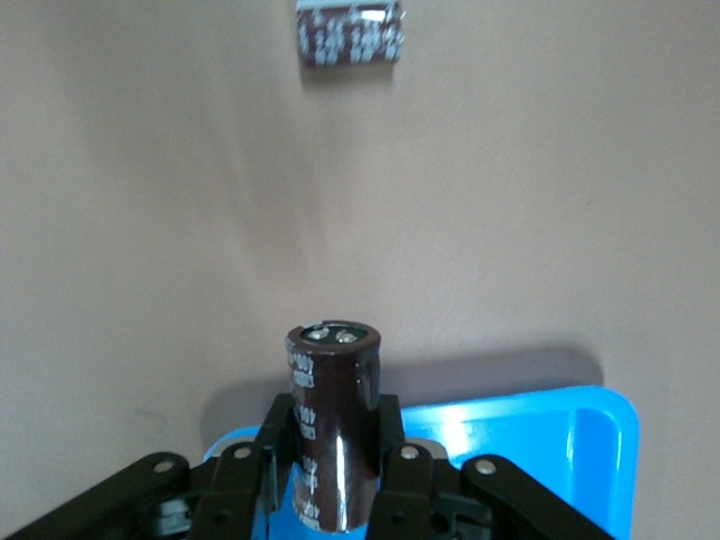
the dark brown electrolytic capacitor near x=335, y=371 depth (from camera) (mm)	125
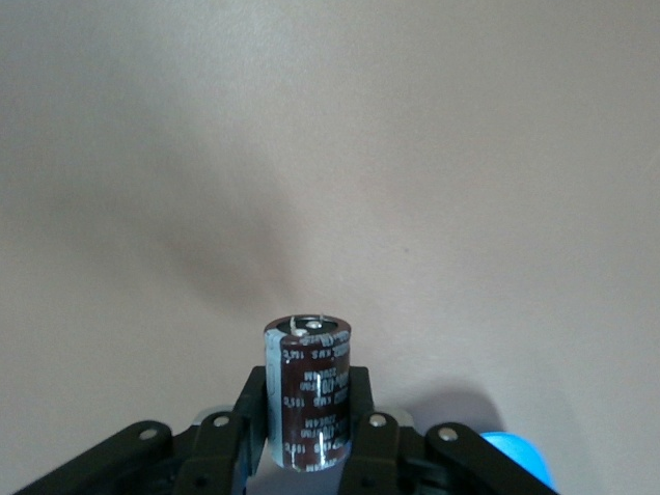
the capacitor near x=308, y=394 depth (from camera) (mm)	128
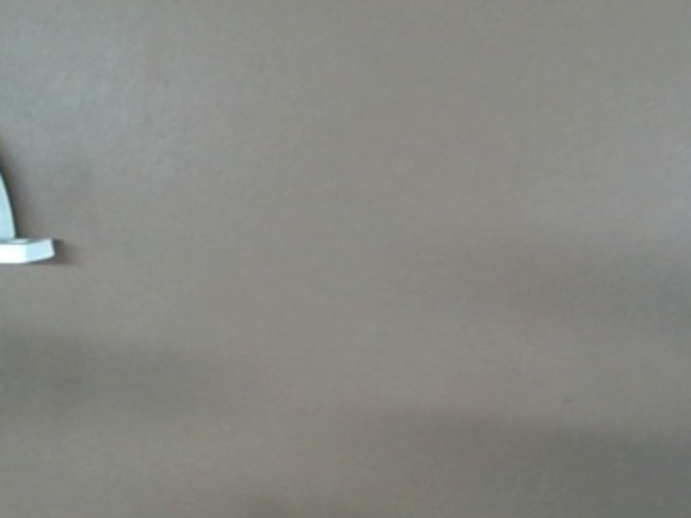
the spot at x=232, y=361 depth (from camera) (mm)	339
